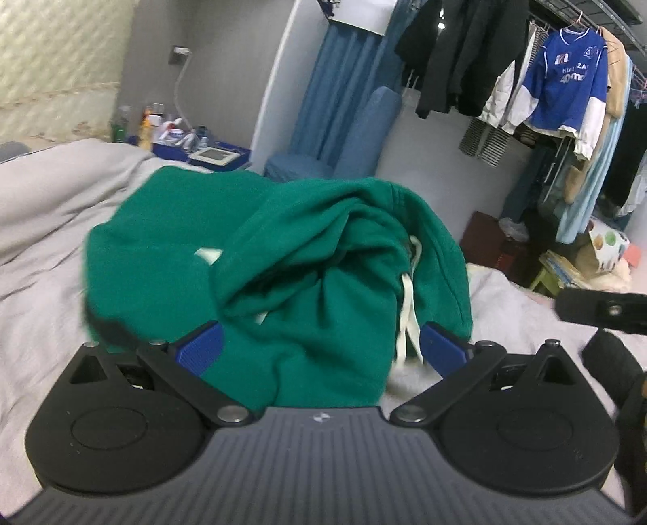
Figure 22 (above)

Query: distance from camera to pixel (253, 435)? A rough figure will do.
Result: 5 cm
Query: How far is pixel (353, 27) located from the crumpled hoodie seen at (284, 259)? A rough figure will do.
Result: 196 cm
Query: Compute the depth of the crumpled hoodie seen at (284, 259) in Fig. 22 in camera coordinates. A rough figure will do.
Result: 27 cm
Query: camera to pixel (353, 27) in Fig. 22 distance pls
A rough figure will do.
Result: 153 cm
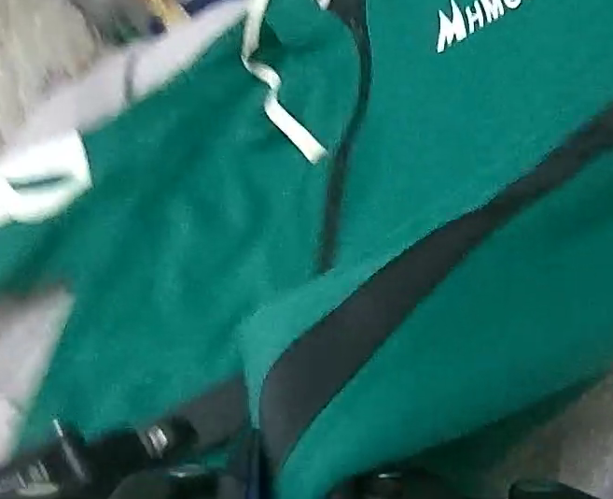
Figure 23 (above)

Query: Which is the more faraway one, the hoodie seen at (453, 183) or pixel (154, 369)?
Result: pixel (154, 369)
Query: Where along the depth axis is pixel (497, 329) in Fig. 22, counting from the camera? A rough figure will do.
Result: 40 cm
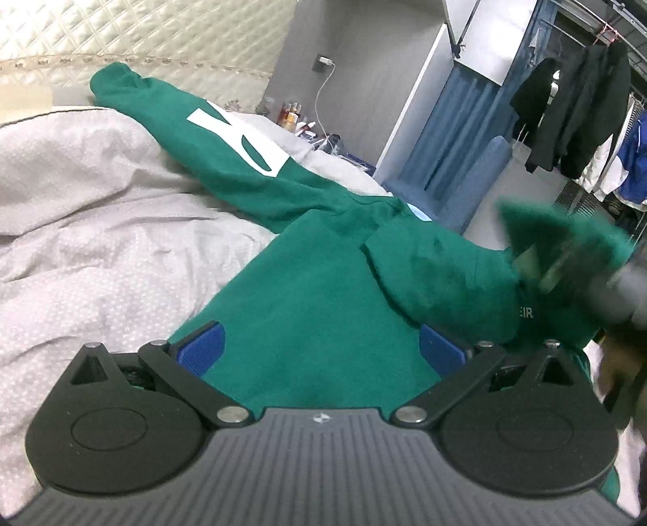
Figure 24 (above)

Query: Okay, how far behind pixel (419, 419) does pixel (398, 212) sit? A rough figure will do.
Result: 54 cm
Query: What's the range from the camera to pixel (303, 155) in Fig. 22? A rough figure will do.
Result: 178 cm
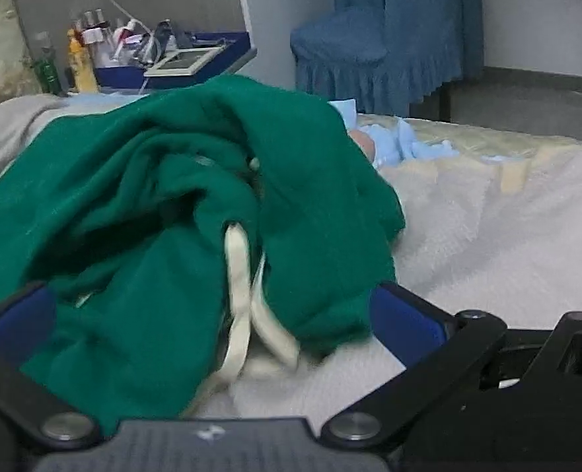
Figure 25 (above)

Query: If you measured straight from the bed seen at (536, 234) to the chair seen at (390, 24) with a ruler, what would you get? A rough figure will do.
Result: 104 cm
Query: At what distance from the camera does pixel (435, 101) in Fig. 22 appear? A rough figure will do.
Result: 102 cm
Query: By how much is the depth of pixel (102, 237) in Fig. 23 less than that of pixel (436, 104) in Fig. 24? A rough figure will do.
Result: 124 cm
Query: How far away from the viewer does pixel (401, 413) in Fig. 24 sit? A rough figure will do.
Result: 6 cm
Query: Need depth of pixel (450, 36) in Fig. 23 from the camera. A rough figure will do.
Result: 45 cm
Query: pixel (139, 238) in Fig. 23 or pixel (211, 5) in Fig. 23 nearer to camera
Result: pixel (139, 238) in Fig. 23
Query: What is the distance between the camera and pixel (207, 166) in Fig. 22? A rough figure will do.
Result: 93 cm
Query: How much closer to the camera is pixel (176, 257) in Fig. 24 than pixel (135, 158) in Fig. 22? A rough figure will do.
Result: 21 cm
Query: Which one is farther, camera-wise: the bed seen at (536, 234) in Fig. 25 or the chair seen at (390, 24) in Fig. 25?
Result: the chair
